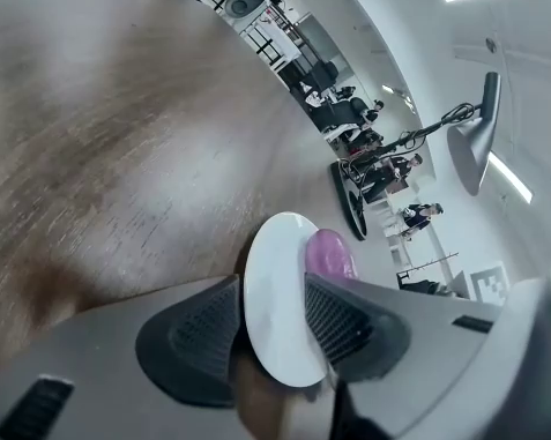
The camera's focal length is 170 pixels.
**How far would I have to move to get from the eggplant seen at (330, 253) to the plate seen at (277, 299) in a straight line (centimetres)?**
~5.9 cm

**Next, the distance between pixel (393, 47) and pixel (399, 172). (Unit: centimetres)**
~242.2 cm

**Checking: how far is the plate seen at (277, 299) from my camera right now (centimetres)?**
~13.2 cm

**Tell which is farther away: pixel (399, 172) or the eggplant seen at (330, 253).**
pixel (399, 172)

